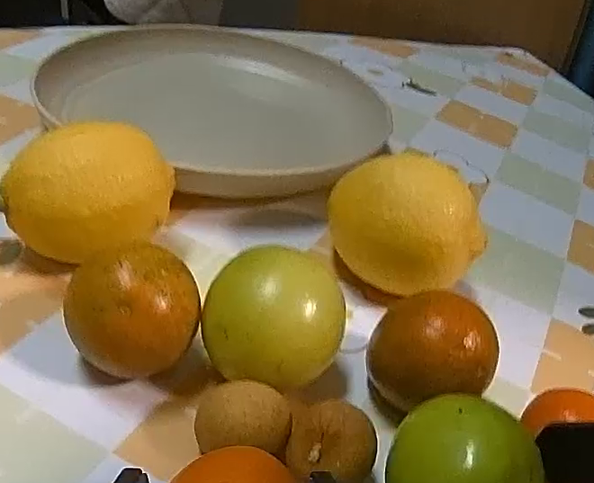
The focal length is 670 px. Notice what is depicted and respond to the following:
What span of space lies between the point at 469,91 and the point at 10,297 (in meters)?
0.40

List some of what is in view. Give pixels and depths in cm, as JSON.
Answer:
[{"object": "shallow round plate", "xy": [238, 174], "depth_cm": 28.6}, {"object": "green apple", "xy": [463, 475], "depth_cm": 16.4}, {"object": "pale yellow-green apple", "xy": [272, 315], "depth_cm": 20.2}]

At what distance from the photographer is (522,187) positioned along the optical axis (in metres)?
0.40

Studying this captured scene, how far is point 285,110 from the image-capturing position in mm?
395

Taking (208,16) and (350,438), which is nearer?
(350,438)

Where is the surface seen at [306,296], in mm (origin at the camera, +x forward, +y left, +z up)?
(209, -3, -17)

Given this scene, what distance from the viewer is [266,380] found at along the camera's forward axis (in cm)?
20.3

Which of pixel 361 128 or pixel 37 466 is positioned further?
pixel 361 128

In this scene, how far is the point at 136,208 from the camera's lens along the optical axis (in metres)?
0.24

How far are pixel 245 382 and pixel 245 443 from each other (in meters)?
0.02

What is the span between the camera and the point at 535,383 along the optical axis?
0.26m

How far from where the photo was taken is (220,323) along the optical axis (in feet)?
0.67

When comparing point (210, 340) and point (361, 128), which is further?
point (361, 128)

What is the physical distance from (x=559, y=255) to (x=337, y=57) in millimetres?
261

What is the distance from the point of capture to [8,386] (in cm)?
20.2

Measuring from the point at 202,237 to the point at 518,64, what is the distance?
0.47 meters

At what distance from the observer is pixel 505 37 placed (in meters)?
0.72

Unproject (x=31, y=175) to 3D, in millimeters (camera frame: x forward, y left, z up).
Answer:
(229, 95, 25)
